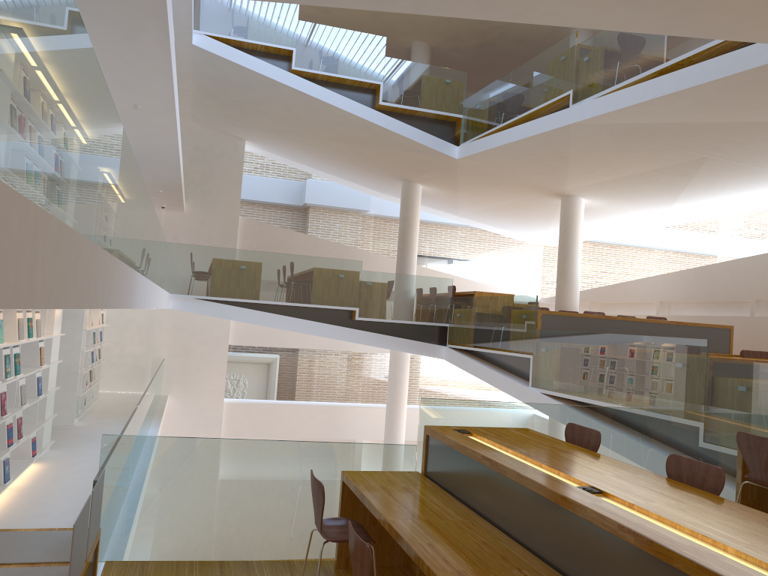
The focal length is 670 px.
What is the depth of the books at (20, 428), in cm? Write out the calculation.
Opposite edges: (19, 416), (20, 439)
Real span ≈ 22.5 cm
Span in pixels = sqrt((20 - 19)^2 + (439 - 416)^2) = 23 px
Depth = focal length * real span / span in pixels = 670 * 22.5 / 23 = 655.4 cm
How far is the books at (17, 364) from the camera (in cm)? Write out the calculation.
Opposite edges: (17, 353), (17, 375)
Real span ≈ 20.7 cm
Span in pixels = 375 - 353 = 22 px
Depth = focal length * real span / span in pixels = 670 * 20.7 / 22 = 630.4 cm
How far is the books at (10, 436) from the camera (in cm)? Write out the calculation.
Opposite edges: (9, 422), (10, 447)
Real span ≈ 22.8 cm
Span in pixels = sqrt((10 - 9)^2 + (447 - 422)^2) = 25 px
Depth = focal length * real span / span in pixels = 670 * 22.8 / 25 = 611.0 cm
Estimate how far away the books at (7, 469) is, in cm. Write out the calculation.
Opposite edges: (6, 457), (7, 483)
Real span ≈ 23.9 cm
Span in pixels = sqrt((7 - 6)^2 + (483 - 457)^2) = 26 px
Depth = focal length * real span / span in pixels = 670 * 23.9 / 26 = 615.9 cm
